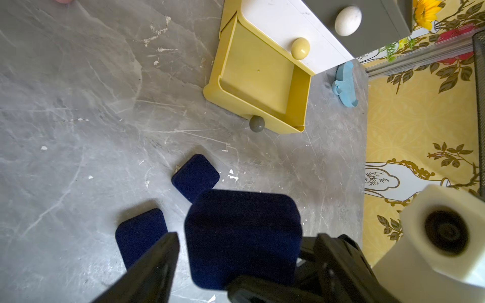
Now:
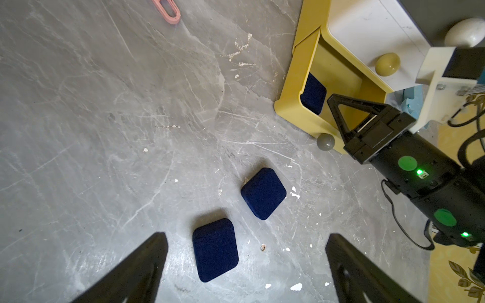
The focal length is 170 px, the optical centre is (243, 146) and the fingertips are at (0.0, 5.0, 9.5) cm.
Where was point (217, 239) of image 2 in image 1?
[144, 230]
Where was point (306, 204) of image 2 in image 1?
[245, 185]
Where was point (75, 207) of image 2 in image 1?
out of view
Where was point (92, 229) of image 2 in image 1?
out of view
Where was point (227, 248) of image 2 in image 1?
[157, 236]
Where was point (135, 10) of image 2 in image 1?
out of view
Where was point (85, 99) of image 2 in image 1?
out of view
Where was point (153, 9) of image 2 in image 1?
out of view
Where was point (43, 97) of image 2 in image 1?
out of view
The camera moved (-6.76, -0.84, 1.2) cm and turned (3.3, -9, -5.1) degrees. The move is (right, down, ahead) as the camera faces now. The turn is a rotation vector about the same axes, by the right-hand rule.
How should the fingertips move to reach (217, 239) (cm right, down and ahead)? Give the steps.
In image 1: (144, 230)
Lens distortion: small
Without the rotation = (144, 230) rotated by (-3.3, 9, 5.1) degrees = (168, 228)
Disparity in x = 168 − 217 = -49 px
Pixels from centre = 168 − 243 = -75 px
Depth = (focal length × move right − pixels from centre × move ahead) ÷ disparity = (170 × (-6.76) − (-75) × 1.2) ÷ (-49) = (-1149.2 − (-90)) ÷ (-49) = -1059.2 ÷ (-49) = 21.6 cm
Right of the camera ≈ -3.3 cm
Down from the camera ≈ 11.1 cm
From the fingertips = (right, down, depth) − fingertips = (-3.3, 11.1, 21.6) − (0.0, 5.0, 9.5) = (-3.3, 6.1, 12.1) cm
Between the fingers? no
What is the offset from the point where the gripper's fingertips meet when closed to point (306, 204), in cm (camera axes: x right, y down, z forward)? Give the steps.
In image 1: (245, 185)
Lens distortion: small
Without the rotation = (245, 185) rotated by (-3.3, 9, 5.1) degrees = (268, 197)
Disparity in x = 268 − 306 = -38 px
Pixels from centre = 268 − 243 = 25 px
Depth = (focal length × move right − pixels from centre × move ahead) ÷ disparity = (170 × (-6.76) − 25 × 1.2) ÷ (-38) = (-1149.2 − 30) ÷ (-38) = -1179.2 ÷ (-38) = 31.0 cm
Right of the camera ≈ 11.4 cm
Down from the camera ≈ 10.0 cm
From the fingertips = (right, down, depth) − fingertips = (11.4, 10.0, 31.0) − (0.0, 5.0, 9.5) = (11.4, 5.0, 21.5) cm
Between the fingers? no
